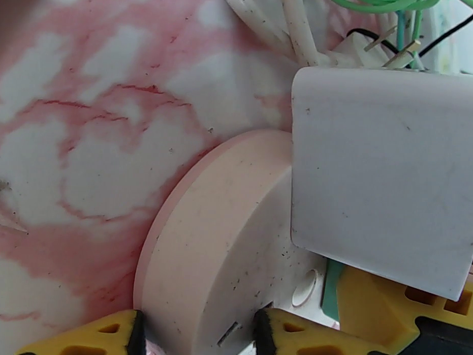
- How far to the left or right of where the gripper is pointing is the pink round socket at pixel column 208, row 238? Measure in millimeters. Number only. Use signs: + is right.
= +8
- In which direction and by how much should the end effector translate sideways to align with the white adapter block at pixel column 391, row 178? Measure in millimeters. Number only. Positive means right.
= +47
